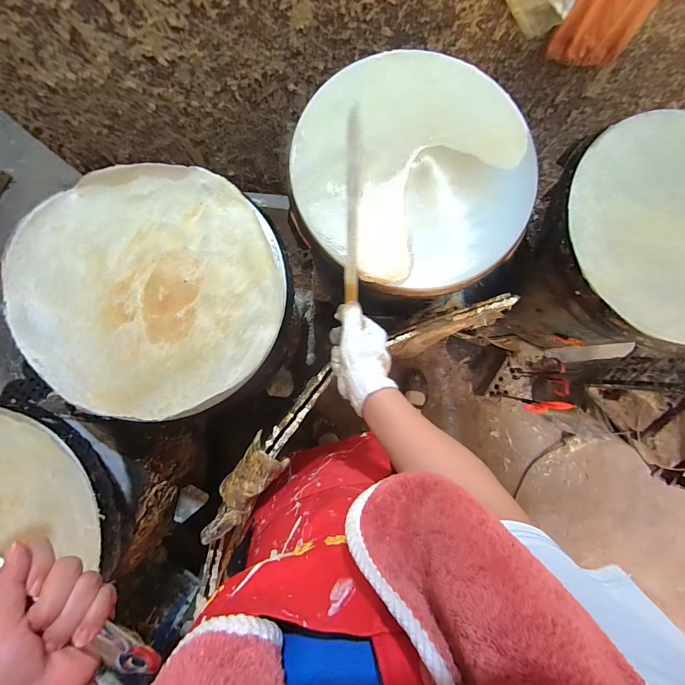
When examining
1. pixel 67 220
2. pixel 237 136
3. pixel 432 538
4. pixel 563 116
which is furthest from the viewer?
pixel 237 136

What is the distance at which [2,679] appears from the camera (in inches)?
8.50

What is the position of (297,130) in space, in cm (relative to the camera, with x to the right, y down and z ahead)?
(-7.0, -32.9, 52.7)

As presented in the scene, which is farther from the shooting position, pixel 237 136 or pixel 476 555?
pixel 237 136

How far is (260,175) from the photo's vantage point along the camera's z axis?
1219 millimetres

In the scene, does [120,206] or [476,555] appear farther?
[120,206]

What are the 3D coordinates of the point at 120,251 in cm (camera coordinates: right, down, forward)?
(-33.4, -13.6, 51.0)

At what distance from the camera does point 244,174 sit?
1.211 metres

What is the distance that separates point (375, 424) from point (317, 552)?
0.164m

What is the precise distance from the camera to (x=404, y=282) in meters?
0.520

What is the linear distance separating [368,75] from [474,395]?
1219 millimetres

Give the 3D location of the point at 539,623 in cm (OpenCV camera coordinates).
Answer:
(8.2, 11.8, 14.2)

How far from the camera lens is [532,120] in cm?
84.1

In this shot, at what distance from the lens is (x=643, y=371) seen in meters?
0.916

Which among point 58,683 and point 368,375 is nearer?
point 58,683

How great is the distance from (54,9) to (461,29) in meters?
0.795

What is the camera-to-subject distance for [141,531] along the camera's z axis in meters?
0.595

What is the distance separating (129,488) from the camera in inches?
22.55

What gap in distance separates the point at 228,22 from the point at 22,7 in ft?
1.333

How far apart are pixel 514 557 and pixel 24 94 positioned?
4.573 feet

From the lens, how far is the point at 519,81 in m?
0.744

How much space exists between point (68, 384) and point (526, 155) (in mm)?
773

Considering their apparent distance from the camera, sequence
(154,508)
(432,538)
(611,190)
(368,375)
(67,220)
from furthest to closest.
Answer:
(154,508)
(611,190)
(67,220)
(368,375)
(432,538)
